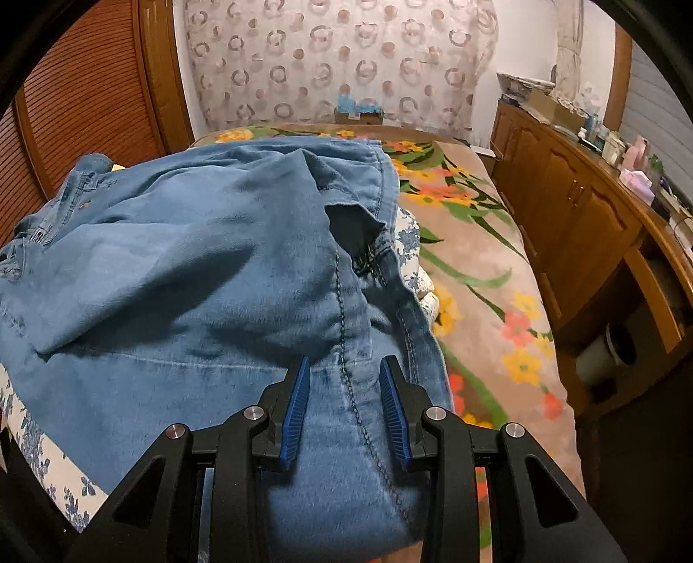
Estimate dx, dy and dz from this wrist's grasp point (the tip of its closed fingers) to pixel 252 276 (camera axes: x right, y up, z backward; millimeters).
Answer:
(-47, 49, -6)

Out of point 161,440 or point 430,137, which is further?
point 430,137

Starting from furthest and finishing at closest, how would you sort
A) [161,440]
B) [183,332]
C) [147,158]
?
1. [147,158]
2. [183,332]
3. [161,440]

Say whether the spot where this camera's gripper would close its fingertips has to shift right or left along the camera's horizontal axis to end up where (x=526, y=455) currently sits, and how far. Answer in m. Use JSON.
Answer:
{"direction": "right", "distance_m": 0.052}

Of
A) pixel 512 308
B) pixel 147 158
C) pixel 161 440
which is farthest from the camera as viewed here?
pixel 147 158

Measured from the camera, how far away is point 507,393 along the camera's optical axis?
12.60 inches

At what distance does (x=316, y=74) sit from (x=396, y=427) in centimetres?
199.6

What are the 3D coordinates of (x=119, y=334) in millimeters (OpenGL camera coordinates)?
(-135, -20, -124)

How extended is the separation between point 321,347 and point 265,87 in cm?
205.6

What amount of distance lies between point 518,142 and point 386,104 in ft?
2.902

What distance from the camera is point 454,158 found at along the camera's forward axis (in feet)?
3.017

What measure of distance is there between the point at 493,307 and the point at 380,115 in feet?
5.031

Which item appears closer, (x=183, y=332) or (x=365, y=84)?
(x=183, y=332)

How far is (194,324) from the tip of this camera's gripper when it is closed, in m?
0.084

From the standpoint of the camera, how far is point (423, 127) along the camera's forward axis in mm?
1527

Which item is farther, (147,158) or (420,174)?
(147,158)

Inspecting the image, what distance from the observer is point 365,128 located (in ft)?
3.596

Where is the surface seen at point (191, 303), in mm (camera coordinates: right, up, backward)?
(-83, -1, -135)

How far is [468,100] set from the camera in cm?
129.8

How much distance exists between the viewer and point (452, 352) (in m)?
0.363

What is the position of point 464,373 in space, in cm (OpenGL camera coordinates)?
(16.9, -10.1, -34.1)

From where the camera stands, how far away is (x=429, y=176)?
29.30 inches

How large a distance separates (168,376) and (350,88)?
6.367 ft

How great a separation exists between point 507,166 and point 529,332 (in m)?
1.460

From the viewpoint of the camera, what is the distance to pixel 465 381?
0.334m

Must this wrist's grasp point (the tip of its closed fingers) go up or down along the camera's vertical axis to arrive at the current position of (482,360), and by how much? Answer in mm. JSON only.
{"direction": "down", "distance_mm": 50}

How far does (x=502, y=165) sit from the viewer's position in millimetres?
1378
